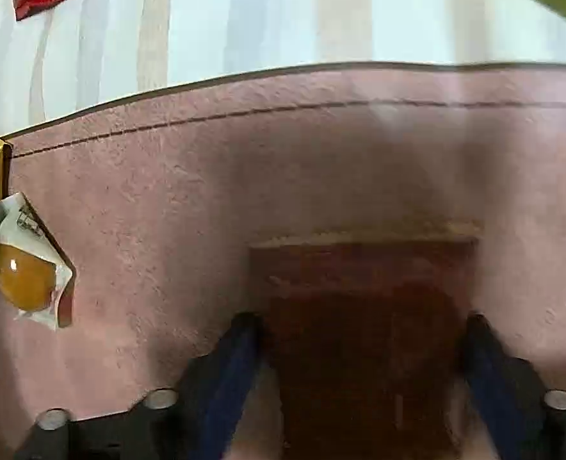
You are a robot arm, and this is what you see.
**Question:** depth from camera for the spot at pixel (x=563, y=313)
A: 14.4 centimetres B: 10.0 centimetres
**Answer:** B

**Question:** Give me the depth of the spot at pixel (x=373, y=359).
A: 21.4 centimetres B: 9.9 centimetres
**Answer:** B

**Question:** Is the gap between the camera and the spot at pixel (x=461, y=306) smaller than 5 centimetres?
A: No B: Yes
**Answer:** A

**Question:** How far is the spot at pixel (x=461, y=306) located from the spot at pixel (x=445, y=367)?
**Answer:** 1.7 centimetres.

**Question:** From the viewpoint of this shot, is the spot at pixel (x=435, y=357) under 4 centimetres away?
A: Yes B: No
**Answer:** B

